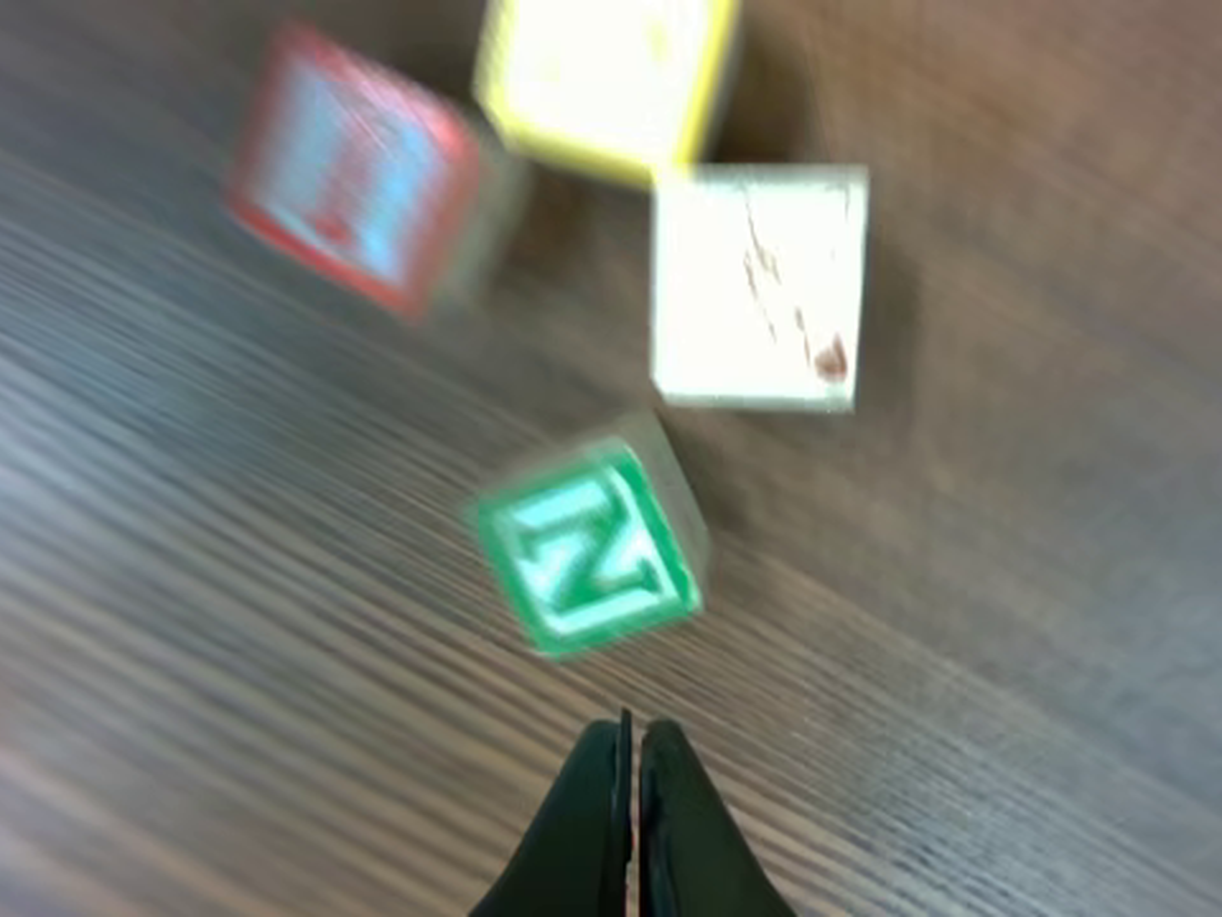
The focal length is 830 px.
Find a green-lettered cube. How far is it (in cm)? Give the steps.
Position in the image: (594, 536)
Edge pixels: (558, 456), (636, 631)
Apparent size = sqrt((636 - 558)^2 + (631 - 456)^2) = 192 px
Real size: about 3.1 cm
Distance = focal length * real size / apparent size = 830 * 3.1 / 192 = 13.4 cm
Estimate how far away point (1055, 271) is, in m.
0.141
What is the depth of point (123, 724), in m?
0.194
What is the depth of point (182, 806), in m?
0.198
